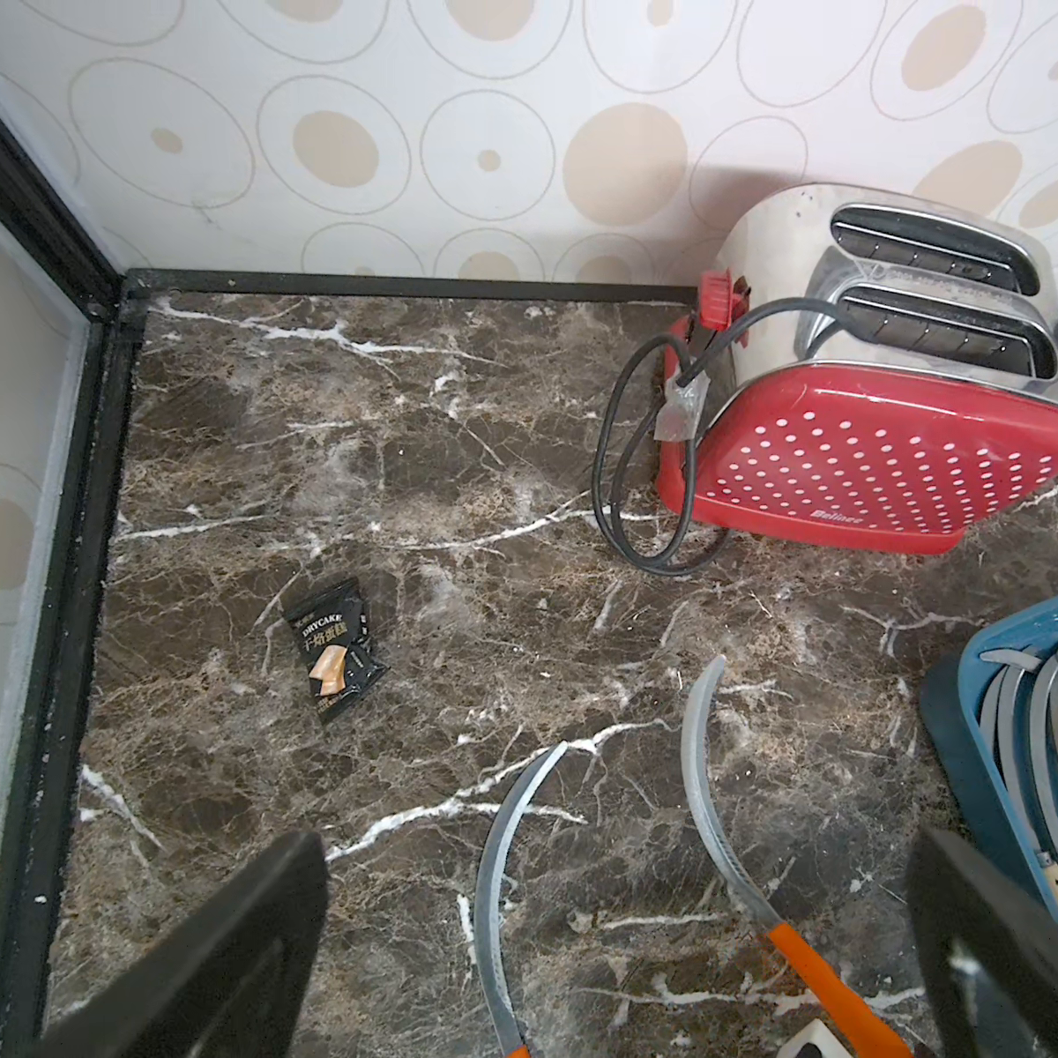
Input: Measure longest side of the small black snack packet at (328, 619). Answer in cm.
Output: 7.6 cm
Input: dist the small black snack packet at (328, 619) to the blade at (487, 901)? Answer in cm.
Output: 20.3 cm
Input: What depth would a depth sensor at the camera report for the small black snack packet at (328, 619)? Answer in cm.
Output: 40.4 cm
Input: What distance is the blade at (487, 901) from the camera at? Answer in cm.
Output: 38.4 cm
